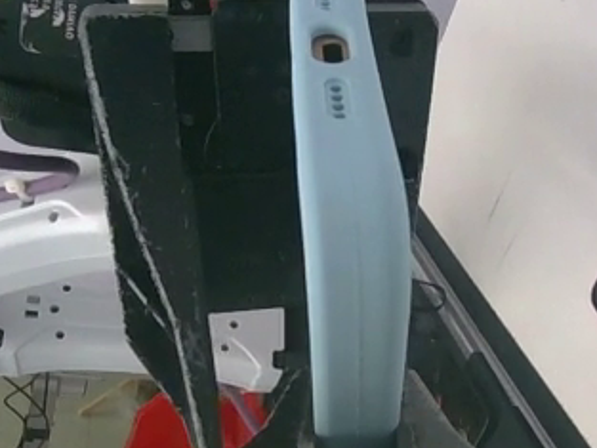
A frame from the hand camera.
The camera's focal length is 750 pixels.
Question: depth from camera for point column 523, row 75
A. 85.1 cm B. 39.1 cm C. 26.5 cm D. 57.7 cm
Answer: D

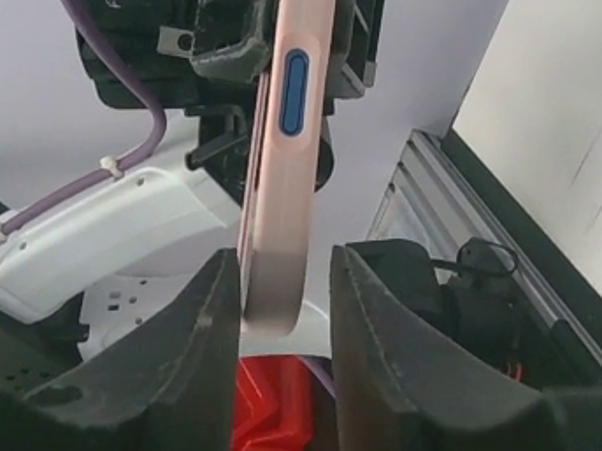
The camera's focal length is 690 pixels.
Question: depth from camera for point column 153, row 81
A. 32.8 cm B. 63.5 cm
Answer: A

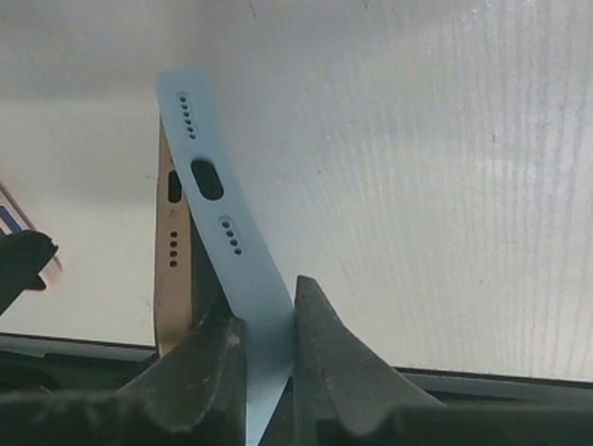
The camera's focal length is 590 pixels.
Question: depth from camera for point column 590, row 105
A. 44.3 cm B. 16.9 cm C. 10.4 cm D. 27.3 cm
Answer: B

